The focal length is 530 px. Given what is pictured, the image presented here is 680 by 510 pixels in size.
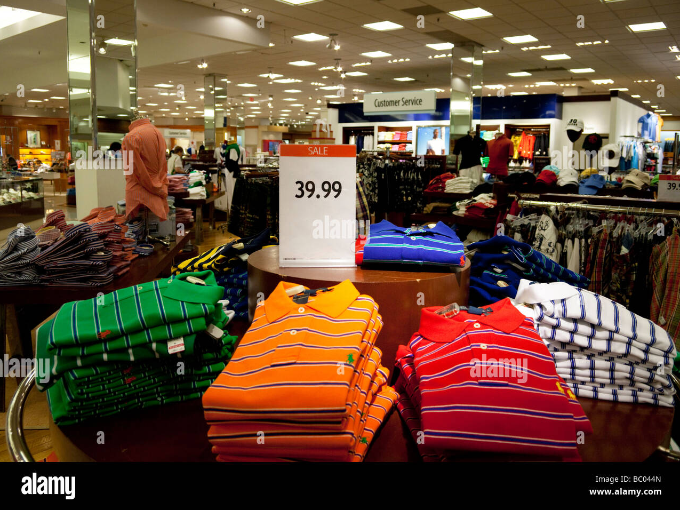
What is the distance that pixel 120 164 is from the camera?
6034mm

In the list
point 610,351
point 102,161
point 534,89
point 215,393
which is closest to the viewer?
point 215,393

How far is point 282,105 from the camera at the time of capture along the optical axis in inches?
945

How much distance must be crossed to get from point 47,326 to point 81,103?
19.0 ft

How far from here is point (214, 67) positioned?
14048 millimetres

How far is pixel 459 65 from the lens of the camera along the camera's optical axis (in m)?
11.1

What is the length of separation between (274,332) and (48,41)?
1267 cm

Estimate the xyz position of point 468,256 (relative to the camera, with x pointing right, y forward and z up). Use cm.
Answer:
(52, 211, -1)

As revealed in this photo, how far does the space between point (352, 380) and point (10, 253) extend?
244cm

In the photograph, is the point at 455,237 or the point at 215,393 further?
the point at 455,237

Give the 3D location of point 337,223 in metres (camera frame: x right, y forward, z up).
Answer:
(-0.01, 1.85, 0.11)

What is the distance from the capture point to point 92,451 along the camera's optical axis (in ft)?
3.70

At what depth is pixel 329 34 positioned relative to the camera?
10133mm

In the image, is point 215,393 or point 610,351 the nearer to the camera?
point 215,393

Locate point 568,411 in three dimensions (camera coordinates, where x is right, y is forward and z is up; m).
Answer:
(0.44, 1.02, -0.30)

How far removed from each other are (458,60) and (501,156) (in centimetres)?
349

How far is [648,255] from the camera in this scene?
9.95 ft

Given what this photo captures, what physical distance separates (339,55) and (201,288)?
465 inches

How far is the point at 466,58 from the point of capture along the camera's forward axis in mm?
11087

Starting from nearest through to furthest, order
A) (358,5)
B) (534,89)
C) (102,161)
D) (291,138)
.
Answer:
(102,161)
(358,5)
(534,89)
(291,138)

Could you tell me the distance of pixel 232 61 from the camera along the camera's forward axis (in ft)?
43.2

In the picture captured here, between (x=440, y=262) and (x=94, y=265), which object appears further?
(x=94, y=265)

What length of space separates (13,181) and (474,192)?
750 cm
